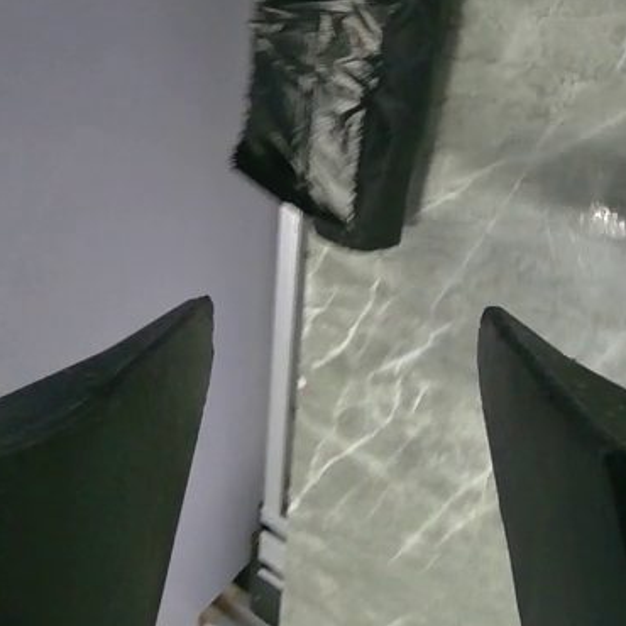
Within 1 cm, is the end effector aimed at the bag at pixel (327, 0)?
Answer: no
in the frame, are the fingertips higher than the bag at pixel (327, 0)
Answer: No.
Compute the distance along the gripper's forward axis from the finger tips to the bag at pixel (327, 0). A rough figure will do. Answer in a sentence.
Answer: For the fingertips to be even with the bag at pixel (327, 0), the arm must advance 3 in.
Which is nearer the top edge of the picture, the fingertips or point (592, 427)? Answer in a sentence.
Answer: The fingertips are closer to the top edge than point (592, 427).
